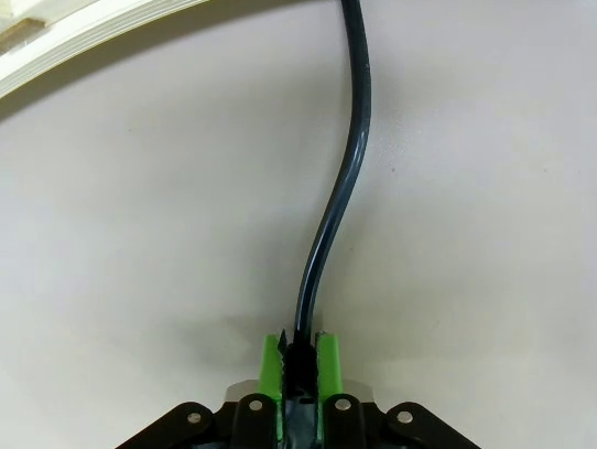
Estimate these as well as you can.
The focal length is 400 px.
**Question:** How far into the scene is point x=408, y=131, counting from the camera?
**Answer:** 14.0 cm

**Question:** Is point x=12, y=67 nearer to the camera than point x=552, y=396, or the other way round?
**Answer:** Point x=12, y=67

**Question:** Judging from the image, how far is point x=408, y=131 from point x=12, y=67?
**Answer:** 13.7 cm

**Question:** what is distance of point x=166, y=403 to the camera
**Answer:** 18.1 cm

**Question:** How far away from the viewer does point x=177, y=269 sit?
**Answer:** 16.3 cm

